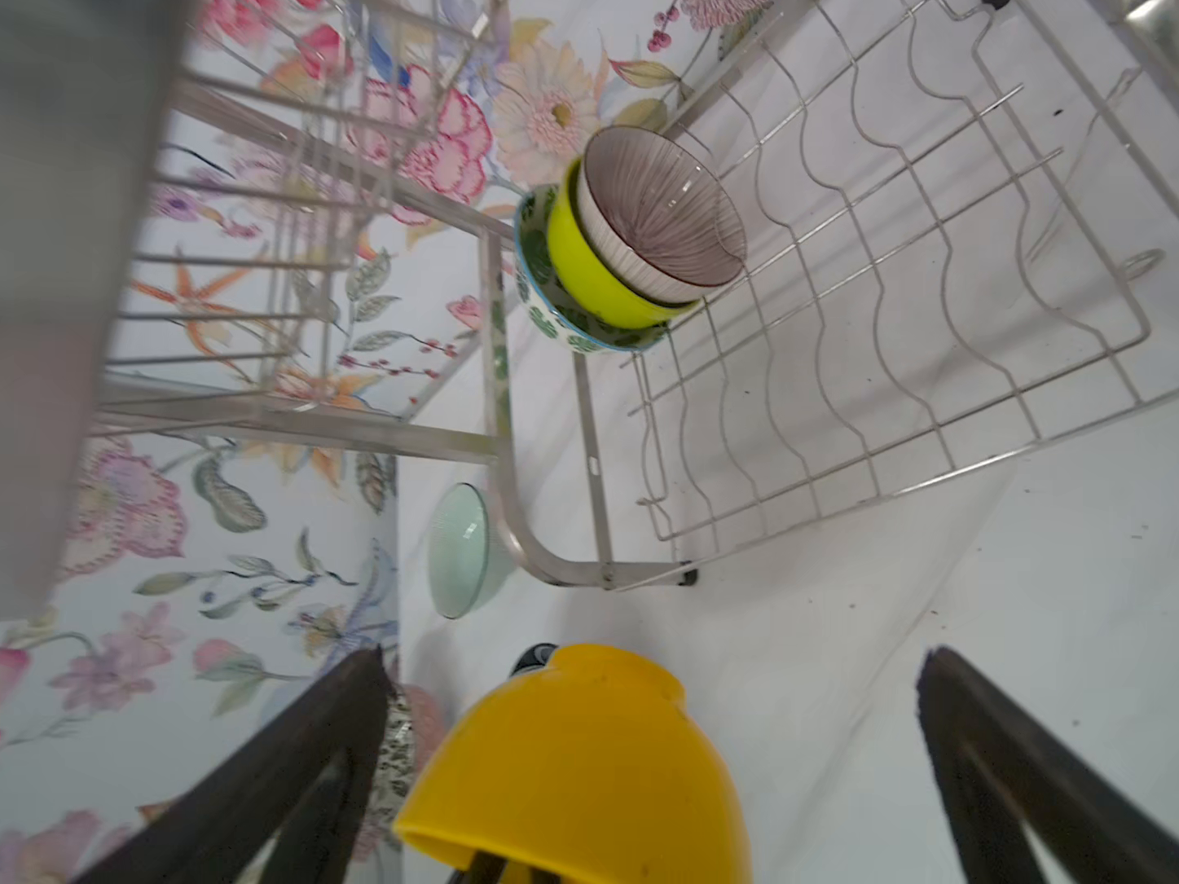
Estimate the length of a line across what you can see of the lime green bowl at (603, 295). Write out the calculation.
Actual size ≈ 8.7 cm
Edge pixels: (556, 202), (651, 325)
Apparent size = sqrt((651 - 556)^2 + (325 - 202)^2) = 155 px
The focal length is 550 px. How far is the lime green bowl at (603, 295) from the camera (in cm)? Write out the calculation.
Depth = focal length * actual size / apparent size = 550 * 8.7 / 155 = 30.9 cm
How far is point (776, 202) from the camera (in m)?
0.399
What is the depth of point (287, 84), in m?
0.442
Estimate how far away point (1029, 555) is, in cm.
25.6
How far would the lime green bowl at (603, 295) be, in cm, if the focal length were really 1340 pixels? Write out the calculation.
Depth = focal length * actual size / apparent size = 1340 * 8.7 / 155 = 75.2 cm
